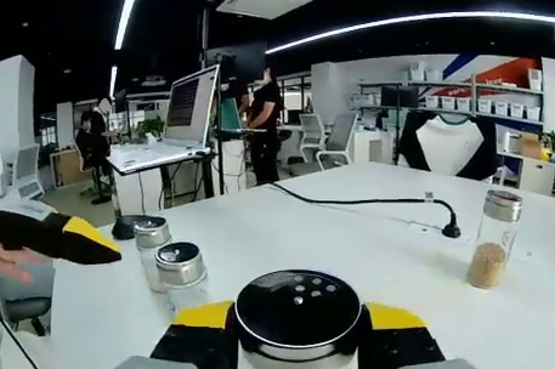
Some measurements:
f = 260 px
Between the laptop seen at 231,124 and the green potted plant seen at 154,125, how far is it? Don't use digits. One hundred fifty-two centimetres
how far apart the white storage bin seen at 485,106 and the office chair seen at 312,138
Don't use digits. Three hundred twenty-one centimetres
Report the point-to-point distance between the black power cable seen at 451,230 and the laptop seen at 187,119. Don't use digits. Seventy-five centimetres
